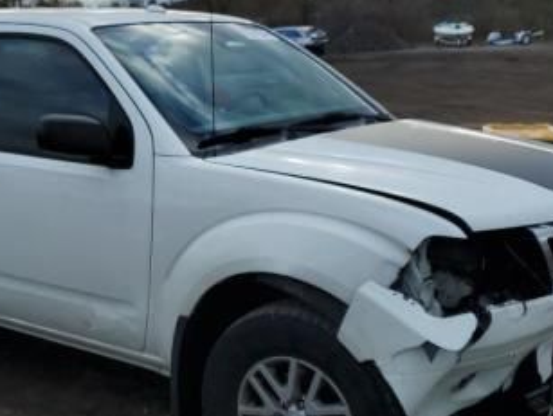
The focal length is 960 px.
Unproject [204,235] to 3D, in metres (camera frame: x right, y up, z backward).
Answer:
(-0.28, -0.11, -3.72)

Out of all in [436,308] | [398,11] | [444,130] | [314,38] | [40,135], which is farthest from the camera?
[398,11]

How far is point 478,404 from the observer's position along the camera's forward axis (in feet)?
11.3

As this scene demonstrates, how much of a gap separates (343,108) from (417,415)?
1.95 metres

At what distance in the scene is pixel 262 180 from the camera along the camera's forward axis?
3.59 meters

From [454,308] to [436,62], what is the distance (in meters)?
35.5

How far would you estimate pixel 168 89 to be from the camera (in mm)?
4137

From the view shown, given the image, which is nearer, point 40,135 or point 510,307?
point 510,307

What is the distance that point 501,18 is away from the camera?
82800 millimetres

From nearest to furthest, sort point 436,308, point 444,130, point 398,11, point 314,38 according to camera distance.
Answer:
point 436,308 < point 444,130 < point 314,38 < point 398,11

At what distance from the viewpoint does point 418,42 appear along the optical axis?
68096mm

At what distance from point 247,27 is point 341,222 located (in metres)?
2.11

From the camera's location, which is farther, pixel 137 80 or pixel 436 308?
pixel 137 80

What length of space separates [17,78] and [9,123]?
0.73ft

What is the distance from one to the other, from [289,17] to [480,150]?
5938cm

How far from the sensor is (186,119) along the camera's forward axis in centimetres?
401

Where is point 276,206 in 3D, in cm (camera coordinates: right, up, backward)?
(0, 1, -353)

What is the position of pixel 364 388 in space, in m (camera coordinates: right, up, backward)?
(0.30, -0.62, -3.30)

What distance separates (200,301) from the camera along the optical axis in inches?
148

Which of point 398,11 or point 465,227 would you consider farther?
point 398,11

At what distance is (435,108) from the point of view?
2099cm

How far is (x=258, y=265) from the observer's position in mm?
3503

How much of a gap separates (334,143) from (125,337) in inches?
47.9
